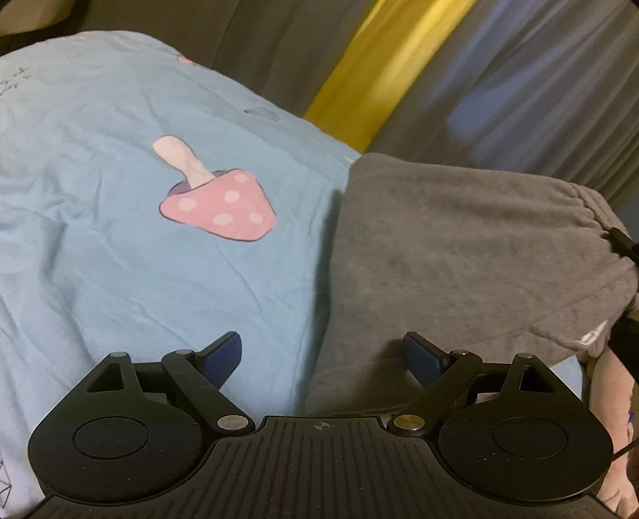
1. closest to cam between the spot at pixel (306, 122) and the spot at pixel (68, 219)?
Closer: the spot at pixel (68, 219)
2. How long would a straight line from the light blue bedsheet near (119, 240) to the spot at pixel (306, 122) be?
The distance is about 17.0 in.
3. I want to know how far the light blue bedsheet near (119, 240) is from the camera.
Around 7.4 in.
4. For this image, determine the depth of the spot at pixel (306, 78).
About 37.1 in from the camera.
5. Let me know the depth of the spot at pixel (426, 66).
33.9 in or so.
